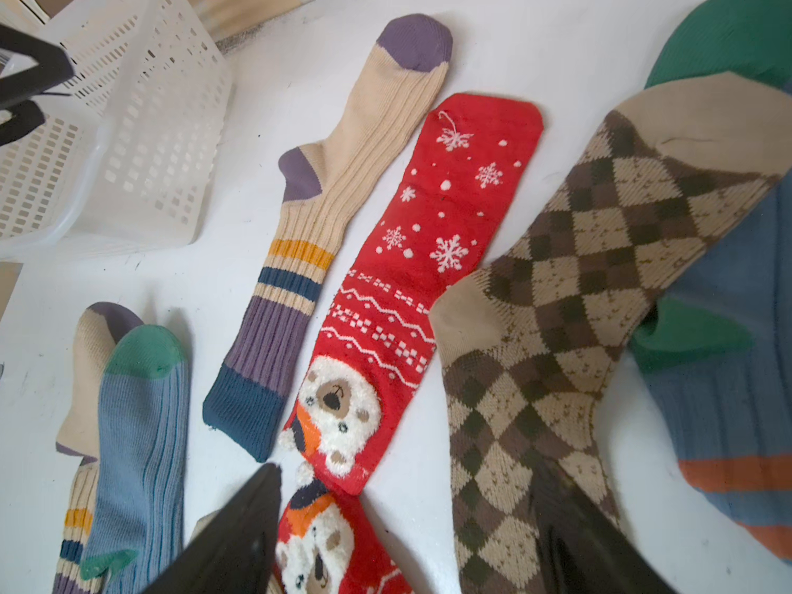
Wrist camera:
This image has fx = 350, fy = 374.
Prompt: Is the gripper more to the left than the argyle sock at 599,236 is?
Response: yes

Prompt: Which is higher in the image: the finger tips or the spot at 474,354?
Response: the spot at 474,354

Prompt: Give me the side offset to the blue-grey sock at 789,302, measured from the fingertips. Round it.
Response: right by 15 centimetres

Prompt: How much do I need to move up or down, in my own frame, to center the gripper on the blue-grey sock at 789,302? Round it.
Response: up by 2 centimetres

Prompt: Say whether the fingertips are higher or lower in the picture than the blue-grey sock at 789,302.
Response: lower

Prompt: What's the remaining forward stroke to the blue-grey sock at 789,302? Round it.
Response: 6 centimetres

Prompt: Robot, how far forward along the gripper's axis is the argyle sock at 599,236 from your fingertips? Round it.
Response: 10 centimetres

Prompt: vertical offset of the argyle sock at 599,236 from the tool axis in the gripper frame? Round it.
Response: up by 3 centimetres

